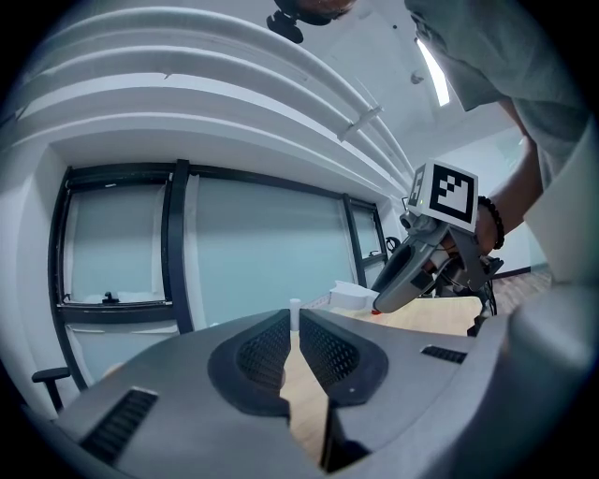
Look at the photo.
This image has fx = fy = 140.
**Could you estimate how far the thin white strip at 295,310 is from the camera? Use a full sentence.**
The z-distance from the camera to the thin white strip at 295,310 is 11.1 cm.

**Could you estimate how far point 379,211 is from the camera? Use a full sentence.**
The z-distance from the camera to point 379,211 is 220.3 cm.

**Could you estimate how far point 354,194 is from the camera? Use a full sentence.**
The z-distance from the camera to point 354,194 is 175.6 cm.

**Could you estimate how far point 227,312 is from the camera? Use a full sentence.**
The z-distance from the camera to point 227,312 is 77.7 cm.

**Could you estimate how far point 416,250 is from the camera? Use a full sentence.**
The z-distance from the camera to point 416,250 is 13.7 cm.

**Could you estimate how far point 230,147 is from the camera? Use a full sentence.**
The z-distance from the camera to point 230,147 is 70.5 cm.

